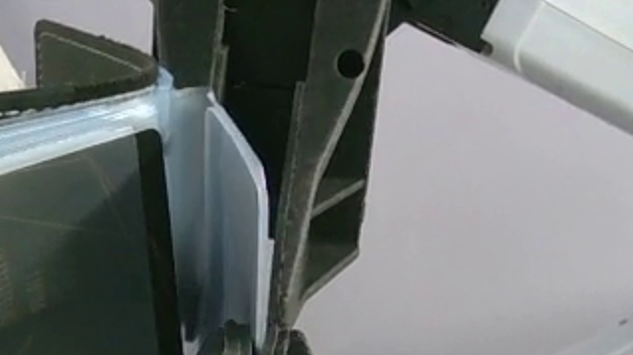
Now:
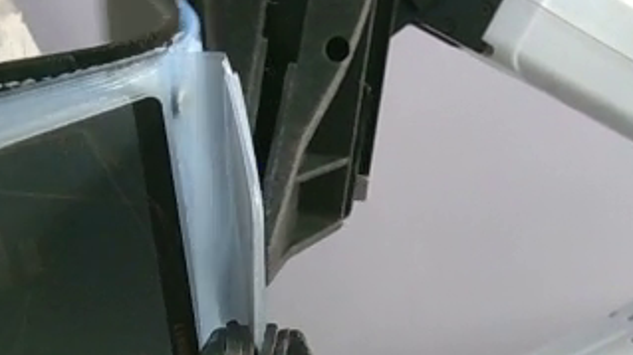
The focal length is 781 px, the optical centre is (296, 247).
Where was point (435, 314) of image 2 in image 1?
[430, 312]
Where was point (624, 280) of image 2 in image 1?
[622, 271]
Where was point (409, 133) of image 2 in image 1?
[397, 128]
